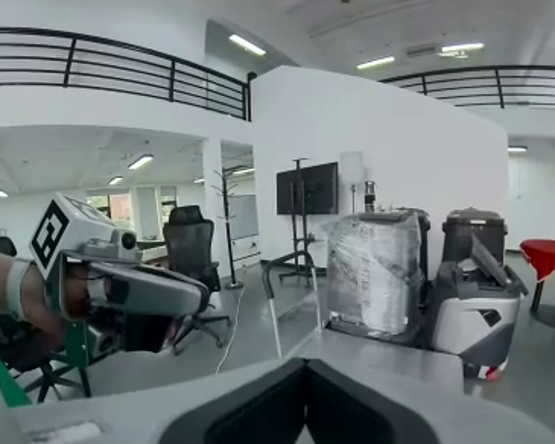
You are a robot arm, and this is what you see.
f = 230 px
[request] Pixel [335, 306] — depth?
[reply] About 1.65 m.
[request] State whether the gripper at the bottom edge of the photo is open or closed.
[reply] The gripper looks closed, with its two black fingers meeting in the middle.
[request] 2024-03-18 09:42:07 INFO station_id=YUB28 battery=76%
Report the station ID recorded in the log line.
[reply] YUB28
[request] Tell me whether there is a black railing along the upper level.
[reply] Yes, a black railing runs along the upper level.
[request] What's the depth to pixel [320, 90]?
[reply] Its depth is about 3.32 m.
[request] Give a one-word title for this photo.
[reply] Office
